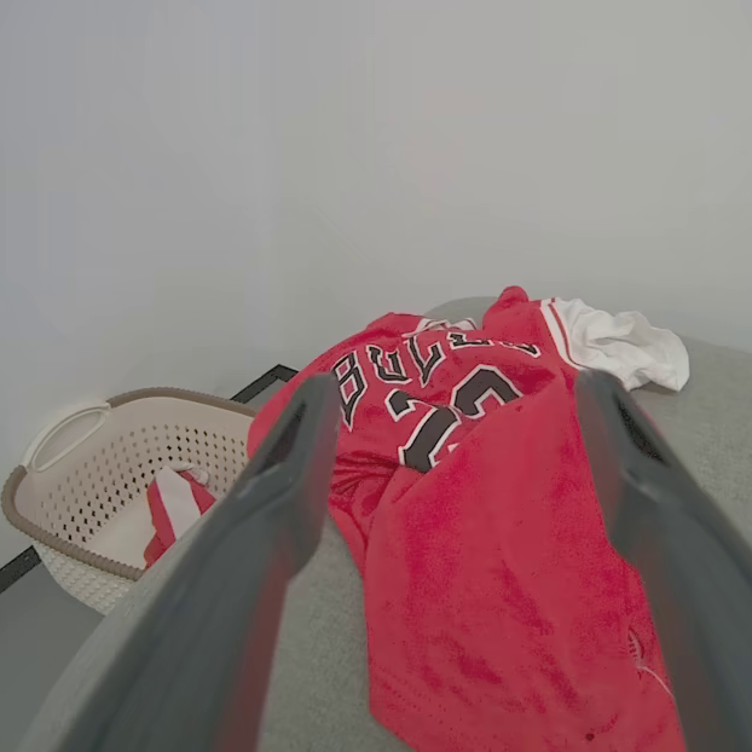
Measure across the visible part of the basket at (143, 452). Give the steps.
Physical size ≈ 26.9 cm
Edge pixels: (40, 556), (202, 394)
Apparent size = √((202 − 40)² + (556 − 394)²) = 229 px
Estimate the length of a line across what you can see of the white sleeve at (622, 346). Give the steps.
Physical size ≈ 12.0 cm
Edge pixels: (543, 310), (688, 376)
Apparent size = √((688 − 543)² + (376 − 310)²) = 159 px
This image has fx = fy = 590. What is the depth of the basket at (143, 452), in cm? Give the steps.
Distance = focal length × physical size / apparent size = 590 × 26.9 / 229 = 69.3 cm
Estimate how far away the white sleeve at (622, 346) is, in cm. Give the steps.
Distance = focal length × physical size / apparent size = 590 × 12.0 / 159 = 44.5 cm
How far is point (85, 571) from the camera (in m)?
0.589
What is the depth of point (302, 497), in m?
0.077
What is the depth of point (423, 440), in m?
0.324
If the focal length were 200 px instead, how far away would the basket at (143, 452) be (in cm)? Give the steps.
Distance = focal length × physical size / apparent size = 200 × 26.9 / 229 = 23.5 cm
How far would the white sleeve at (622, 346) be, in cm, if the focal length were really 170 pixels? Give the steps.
Distance = focal length × physical size / apparent size = 170 × 12.0 / 159 = 12.8 cm
